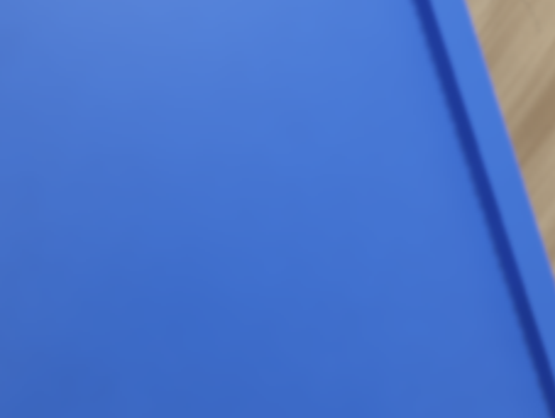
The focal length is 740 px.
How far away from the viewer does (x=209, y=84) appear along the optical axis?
5.11 inches

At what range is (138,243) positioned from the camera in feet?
0.43

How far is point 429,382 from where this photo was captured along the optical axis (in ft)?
0.46

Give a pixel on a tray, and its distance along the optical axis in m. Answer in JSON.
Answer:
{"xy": [86, 265], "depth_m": 0.130}

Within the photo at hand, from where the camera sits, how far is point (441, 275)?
138 mm

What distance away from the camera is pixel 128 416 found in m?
0.13

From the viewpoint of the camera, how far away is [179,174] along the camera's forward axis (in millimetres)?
131

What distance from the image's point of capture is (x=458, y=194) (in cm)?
13.7
